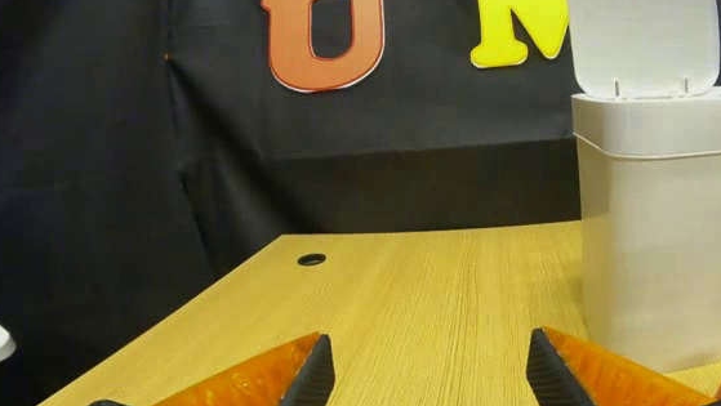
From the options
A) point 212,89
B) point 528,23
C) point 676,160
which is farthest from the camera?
point 212,89

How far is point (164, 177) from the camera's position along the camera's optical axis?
94.6cm

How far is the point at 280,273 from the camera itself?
26.22 inches

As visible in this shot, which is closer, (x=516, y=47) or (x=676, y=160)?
(x=676, y=160)

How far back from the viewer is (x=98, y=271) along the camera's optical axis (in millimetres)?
786

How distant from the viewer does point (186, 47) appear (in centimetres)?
91.1

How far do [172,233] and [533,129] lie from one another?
86.5cm

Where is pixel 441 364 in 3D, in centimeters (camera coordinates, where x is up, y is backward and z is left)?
(-17.8, -36.5, -7.2)

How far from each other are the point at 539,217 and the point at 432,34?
453mm

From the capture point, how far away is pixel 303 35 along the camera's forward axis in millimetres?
826

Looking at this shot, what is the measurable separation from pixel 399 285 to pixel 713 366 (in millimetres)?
411

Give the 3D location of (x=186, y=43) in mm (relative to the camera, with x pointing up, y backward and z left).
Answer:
(439, -910, 460)

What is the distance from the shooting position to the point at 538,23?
0.646 meters

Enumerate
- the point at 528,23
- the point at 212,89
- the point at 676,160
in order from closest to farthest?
the point at 676,160 < the point at 528,23 < the point at 212,89

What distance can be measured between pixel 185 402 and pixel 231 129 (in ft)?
2.925

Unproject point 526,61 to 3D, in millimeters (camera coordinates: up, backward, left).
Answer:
(296, -671, -300)

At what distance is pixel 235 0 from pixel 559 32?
0.761m

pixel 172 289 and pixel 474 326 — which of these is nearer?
pixel 474 326

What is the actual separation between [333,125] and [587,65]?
1.934 ft

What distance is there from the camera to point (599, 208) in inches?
11.18

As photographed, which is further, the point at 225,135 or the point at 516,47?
the point at 225,135

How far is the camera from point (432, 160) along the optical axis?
30.19 inches

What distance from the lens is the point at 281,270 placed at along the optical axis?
677 mm
